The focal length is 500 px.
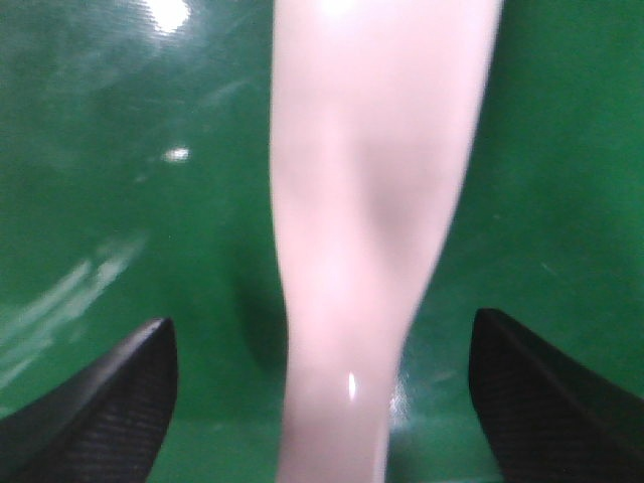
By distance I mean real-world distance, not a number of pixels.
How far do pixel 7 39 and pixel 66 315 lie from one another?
0.285ft

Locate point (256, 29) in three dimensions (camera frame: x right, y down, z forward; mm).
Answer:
(-18, -53, 136)

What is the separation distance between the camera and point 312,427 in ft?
0.35

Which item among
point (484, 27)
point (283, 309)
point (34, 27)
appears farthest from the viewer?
point (283, 309)

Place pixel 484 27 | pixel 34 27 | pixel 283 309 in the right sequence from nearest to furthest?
pixel 484 27 < pixel 34 27 < pixel 283 309

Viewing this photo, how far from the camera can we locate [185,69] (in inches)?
5.49

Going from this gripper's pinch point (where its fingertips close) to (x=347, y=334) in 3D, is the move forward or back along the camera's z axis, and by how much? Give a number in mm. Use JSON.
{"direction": "back", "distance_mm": 20}

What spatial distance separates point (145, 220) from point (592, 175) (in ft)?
0.46

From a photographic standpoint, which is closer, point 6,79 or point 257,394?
point 6,79

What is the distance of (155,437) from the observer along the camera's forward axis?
10.6 cm

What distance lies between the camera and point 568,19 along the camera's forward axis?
13.7cm

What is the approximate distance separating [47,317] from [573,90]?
180 millimetres

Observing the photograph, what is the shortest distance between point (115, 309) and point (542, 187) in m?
0.14

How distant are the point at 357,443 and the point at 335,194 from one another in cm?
5.4

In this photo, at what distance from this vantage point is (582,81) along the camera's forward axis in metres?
0.14

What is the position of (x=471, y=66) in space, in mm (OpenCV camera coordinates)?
(26, -28, 88)

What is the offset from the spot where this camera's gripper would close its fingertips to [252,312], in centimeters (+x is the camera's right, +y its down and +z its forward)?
(-2.4, 0.0, 4.8)

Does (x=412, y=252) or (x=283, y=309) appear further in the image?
(x=283, y=309)

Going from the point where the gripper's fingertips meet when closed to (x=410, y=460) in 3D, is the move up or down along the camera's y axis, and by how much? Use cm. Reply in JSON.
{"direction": "down", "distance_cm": 6.3}

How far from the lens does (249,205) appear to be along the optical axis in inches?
6.08

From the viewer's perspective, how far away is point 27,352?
173 millimetres

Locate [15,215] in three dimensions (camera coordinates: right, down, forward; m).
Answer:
(-0.095, -0.002, 0.154)

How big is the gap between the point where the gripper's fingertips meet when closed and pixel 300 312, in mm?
22

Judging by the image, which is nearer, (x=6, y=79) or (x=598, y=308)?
(x=6, y=79)

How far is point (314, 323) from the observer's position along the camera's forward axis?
101 mm

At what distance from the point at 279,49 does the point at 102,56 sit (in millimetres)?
71

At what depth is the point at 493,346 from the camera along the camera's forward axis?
107 mm
